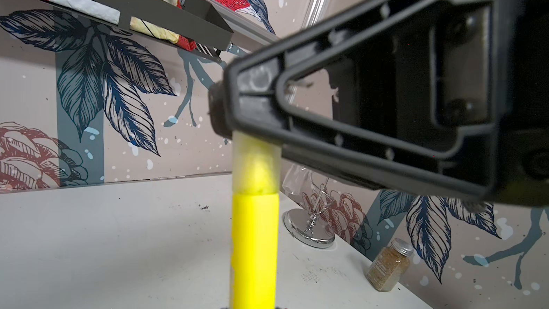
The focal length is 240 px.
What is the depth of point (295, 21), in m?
0.756
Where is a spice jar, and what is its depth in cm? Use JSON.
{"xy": [390, 264], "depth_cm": 52.5}
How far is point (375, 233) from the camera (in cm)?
69.9
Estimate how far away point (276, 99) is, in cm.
6.0
